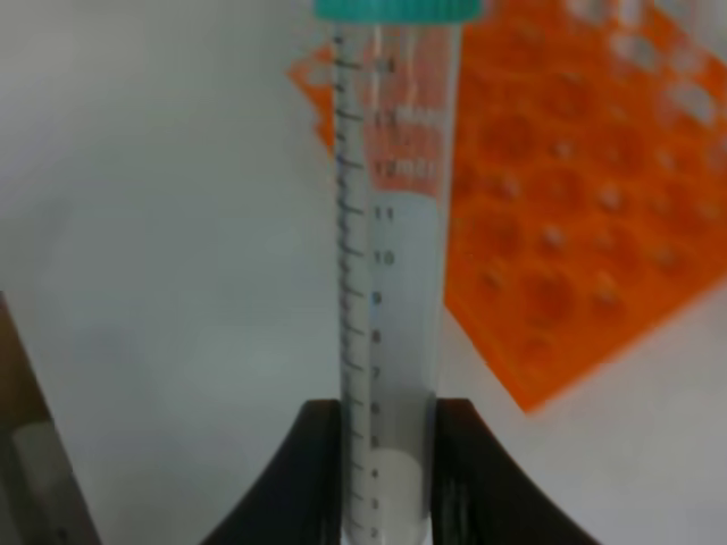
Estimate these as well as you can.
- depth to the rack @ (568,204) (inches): 14
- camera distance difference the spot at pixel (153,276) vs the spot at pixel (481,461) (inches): 12
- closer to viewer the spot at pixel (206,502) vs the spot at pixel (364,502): spot at pixel (364,502)
